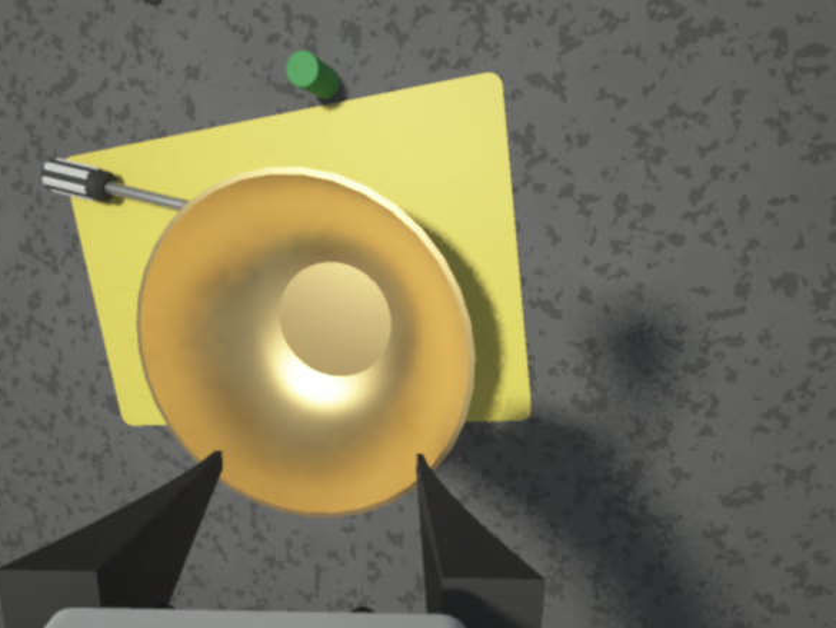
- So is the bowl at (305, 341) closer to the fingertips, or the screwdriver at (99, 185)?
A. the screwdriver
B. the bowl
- B.
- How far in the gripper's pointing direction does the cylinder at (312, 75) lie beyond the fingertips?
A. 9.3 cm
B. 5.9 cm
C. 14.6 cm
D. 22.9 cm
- C.
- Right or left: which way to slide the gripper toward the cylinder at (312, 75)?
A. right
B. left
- B.
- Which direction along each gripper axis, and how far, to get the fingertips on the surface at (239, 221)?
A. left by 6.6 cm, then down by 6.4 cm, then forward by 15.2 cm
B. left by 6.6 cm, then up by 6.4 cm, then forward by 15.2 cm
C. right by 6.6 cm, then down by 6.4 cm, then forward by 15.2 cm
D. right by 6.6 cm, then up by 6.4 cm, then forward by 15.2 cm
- B.
